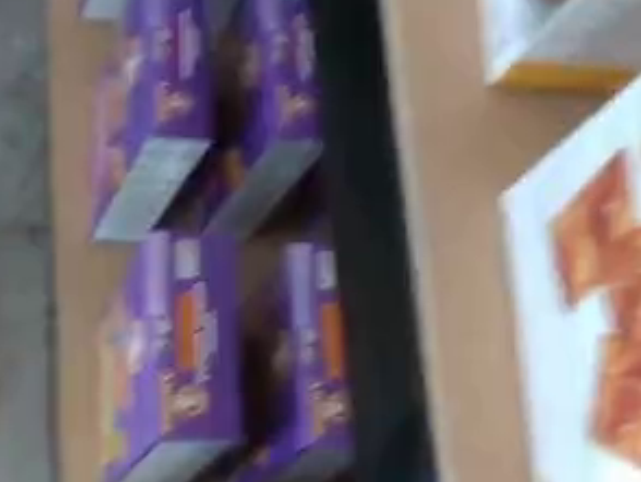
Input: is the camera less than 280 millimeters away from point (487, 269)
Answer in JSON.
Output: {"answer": false}
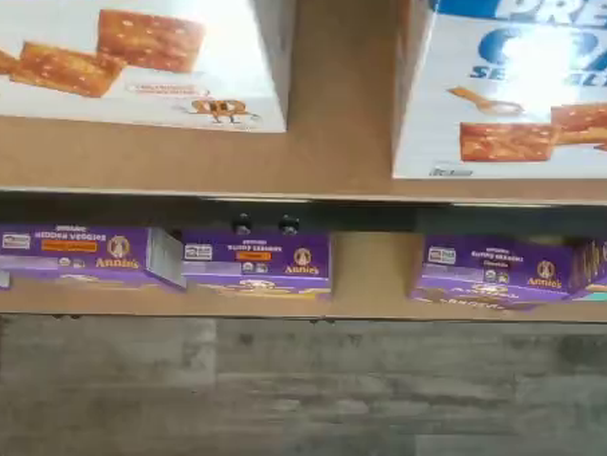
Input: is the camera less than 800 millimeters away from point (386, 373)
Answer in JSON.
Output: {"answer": false}
